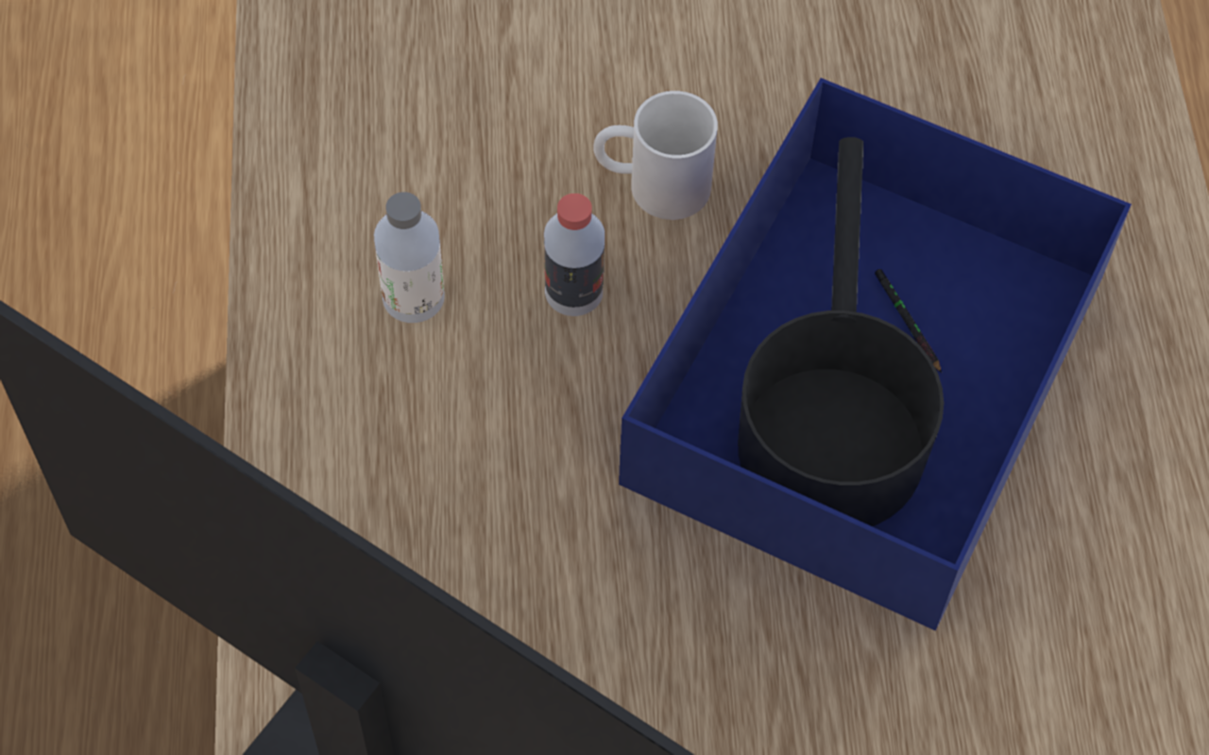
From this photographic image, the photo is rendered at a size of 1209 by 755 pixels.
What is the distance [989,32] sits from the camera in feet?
7.036

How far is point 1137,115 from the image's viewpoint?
82.50 inches

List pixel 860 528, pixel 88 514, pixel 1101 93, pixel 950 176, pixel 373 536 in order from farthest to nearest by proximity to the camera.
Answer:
pixel 1101 93
pixel 950 176
pixel 373 536
pixel 860 528
pixel 88 514

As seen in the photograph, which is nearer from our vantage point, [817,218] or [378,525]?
[378,525]

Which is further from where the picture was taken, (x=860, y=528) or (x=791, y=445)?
(x=791, y=445)

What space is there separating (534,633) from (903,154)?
1.855 feet

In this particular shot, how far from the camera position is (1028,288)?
1990mm

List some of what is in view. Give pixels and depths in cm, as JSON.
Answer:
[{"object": "mug", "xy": [673, 135], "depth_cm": 203.2}, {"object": "pot", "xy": [842, 391], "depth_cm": 192.7}]

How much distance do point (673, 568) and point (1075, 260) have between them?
486 millimetres

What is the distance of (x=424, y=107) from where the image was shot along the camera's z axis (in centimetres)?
208.7

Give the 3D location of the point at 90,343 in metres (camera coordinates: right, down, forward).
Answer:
(-0.721, -0.047, 3.027)

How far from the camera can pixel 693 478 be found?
71.08 inches

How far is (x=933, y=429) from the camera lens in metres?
1.835

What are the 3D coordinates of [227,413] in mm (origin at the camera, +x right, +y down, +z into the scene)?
(-335, 32, 1914)

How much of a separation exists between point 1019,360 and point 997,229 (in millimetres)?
136

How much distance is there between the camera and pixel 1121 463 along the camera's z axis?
190.3 cm

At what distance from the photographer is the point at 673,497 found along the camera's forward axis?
185.3 cm

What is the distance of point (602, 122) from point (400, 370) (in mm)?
333
